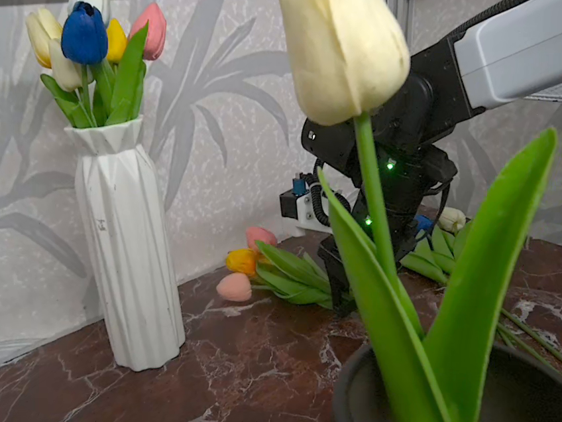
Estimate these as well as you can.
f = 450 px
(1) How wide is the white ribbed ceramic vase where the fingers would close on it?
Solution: About 7.5 cm.
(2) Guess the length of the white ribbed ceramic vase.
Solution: It measures roughly 23.7 cm.
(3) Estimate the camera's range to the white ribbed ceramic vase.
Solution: It's 40.2 cm away.
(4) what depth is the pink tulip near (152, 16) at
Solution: 40.9 cm, roughly.
